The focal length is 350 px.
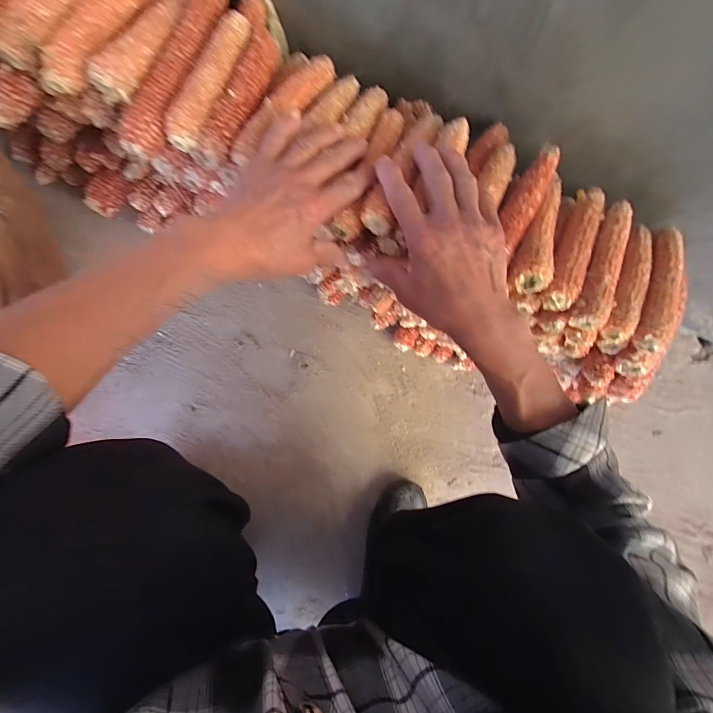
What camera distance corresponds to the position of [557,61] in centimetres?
29.1

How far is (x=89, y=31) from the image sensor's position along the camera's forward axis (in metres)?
0.282

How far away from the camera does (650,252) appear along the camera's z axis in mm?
335

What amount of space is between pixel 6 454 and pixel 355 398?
0.386m

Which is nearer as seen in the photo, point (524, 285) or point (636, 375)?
point (524, 285)

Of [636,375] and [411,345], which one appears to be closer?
[636,375]

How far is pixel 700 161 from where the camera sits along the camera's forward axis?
1.038 feet

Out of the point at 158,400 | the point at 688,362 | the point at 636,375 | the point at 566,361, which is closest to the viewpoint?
the point at 636,375

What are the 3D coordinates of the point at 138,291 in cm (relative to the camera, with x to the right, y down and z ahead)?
(-12.9, -3.8, 20.5)

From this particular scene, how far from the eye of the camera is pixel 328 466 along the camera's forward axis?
507mm

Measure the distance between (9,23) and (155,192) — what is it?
0.613 feet

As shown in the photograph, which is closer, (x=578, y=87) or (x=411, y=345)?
(x=578, y=87)

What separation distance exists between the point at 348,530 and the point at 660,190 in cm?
55.5

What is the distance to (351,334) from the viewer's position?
0.511m

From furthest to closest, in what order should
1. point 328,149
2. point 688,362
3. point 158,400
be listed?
1. point 688,362
2. point 158,400
3. point 328,149

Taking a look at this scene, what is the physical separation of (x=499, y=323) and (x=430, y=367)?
0.872ft

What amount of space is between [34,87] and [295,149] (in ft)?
0.829

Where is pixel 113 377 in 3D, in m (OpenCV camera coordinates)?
(-0.322, 0.028, 0.460)

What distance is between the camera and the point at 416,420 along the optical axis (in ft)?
1.710

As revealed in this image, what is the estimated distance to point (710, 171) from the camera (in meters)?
0.321

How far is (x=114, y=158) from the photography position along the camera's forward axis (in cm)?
40.3

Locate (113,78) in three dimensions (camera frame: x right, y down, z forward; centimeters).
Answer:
(-19.5, -22.3, 27.8)

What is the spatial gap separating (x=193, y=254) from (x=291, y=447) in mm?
341
